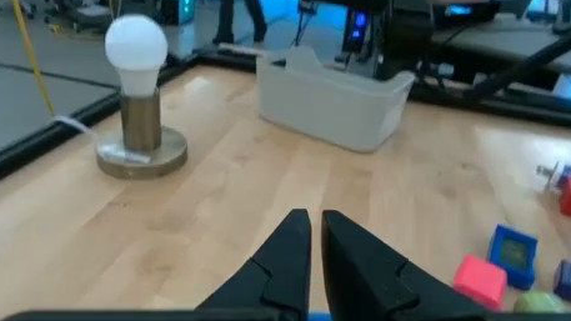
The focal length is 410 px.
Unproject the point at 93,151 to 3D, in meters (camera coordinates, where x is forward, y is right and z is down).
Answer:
(0.451, -0.218, -0.010)

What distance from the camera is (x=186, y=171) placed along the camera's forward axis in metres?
0.438

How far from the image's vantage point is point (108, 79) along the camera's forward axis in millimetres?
3032

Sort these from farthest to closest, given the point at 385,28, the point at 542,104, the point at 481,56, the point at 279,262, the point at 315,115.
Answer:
the point at 481,56 → the point at 542,104 → the point at 385,28 → the point at 315,115 → the point at 279,262

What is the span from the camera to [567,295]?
32.5cm

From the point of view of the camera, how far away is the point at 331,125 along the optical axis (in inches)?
20.58

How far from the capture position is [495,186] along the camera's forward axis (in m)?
0.486

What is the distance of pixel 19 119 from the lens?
2296 millimetres

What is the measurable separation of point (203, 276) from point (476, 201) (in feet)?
1.025

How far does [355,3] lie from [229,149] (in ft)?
2.508

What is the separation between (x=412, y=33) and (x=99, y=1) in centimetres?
454.7

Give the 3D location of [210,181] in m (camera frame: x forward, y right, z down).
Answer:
(0.428, -0.080, 0.022)

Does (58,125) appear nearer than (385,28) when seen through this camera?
Yes

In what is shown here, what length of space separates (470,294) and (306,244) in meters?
0.247

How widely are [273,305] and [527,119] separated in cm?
77.6

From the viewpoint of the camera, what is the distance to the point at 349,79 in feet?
2.024

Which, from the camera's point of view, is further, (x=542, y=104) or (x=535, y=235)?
(x=542, y=104)

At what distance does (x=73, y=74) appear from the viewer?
120.33 inches

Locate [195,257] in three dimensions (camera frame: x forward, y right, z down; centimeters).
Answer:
(32.6, -7.3, 7.8)

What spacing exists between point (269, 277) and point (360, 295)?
0.68 inches

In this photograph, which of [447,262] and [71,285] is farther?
[447,262]

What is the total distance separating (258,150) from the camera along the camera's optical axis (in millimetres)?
500

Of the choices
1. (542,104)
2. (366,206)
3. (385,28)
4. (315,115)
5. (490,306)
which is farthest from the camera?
(542,104)
